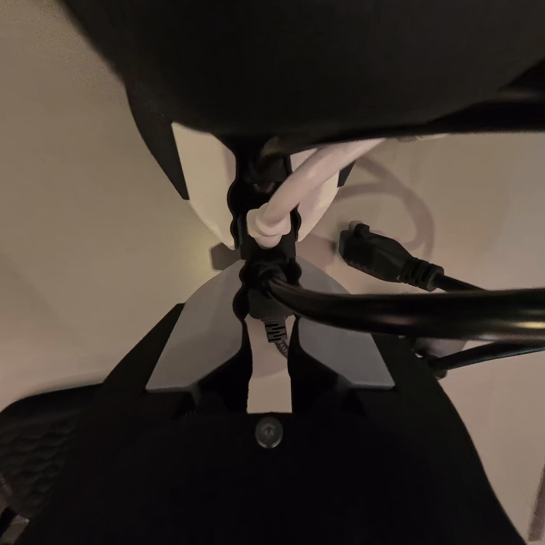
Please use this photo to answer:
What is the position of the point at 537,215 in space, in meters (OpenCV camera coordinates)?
(0.234, -0.051, 0.201)

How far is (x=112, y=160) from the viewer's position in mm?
159

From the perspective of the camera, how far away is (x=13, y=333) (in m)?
0.180

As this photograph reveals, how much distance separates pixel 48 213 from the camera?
162 mm

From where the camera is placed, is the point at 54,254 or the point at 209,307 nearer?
the point at 209,307

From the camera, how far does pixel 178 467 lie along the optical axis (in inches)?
1.77

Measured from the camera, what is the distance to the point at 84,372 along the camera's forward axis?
194mm

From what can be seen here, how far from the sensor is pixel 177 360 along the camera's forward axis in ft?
0.231

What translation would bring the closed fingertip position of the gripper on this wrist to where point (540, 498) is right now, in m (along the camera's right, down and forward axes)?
(0.350, 0.301, 0.153)

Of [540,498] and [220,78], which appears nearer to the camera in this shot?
[220,78]

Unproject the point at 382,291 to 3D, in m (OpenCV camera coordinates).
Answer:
(0.098, 0.017, 0.204)

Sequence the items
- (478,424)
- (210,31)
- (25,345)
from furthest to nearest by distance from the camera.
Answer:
(478,424), (25,345), (210,31)

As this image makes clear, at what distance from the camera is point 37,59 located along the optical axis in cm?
14.1

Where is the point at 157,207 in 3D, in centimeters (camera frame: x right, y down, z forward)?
(-8.5, -4.8, 16.9)

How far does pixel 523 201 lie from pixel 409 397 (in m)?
0.245

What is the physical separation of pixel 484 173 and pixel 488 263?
0.080 metres

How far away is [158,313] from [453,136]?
0.898 ft

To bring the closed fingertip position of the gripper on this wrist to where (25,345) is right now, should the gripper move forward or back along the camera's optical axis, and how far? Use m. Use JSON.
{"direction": "forward", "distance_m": 0.038}

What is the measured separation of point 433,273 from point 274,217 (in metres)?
0.109

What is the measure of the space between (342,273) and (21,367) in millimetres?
277

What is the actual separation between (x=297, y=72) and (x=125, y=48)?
2.1 centimetres

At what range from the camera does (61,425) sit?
0.182 m

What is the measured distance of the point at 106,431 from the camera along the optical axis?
54mm

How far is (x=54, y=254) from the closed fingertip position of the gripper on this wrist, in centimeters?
16.2

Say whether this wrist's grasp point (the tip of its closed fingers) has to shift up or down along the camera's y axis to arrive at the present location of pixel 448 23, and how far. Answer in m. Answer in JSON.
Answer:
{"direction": "up", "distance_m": 0.021}

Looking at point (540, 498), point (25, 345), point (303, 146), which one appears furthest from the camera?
point (540, 498)

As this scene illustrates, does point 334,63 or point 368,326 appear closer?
point 334,63
